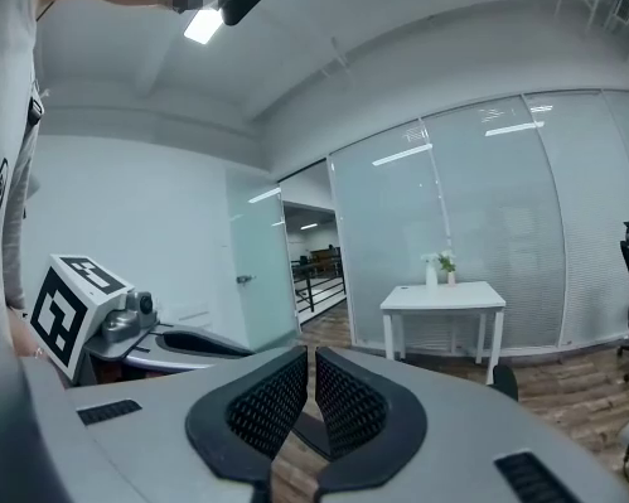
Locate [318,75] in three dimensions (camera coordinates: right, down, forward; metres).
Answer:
(0.058, -2.286, 1.934)

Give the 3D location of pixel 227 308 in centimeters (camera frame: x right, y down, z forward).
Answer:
(-87.7, 57.7, 178.5)

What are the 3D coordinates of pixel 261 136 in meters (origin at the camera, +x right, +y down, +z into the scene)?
(-0.784, -1.707, 2.517)

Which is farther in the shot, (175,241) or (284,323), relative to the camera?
(284,323)

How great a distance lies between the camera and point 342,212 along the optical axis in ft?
6.767

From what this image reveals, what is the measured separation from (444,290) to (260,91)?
3063mm

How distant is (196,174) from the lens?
1.657m

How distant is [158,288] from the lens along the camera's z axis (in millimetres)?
1310

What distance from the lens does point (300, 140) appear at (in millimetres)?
2287

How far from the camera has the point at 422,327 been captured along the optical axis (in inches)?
64.19

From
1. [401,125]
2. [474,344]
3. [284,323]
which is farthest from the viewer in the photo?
[284,323]

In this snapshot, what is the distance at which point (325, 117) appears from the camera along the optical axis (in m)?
2.060

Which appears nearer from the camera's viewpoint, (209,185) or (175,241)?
(175,241)

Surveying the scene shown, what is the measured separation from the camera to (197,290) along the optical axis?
1.569 m

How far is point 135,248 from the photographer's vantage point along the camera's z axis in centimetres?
119.4

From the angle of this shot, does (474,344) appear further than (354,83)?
No

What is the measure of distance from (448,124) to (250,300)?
269.2cm

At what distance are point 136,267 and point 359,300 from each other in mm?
2108

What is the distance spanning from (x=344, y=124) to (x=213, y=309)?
96.02 inches

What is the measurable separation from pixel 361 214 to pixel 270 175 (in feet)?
4.571

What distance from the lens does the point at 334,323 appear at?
9.074ft

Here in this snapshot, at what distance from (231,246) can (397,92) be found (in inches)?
95.54

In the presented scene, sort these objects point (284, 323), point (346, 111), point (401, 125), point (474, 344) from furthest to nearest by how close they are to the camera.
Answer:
point (284, 323) → point (346, 111) → point (401, 125) → point (474, 344)
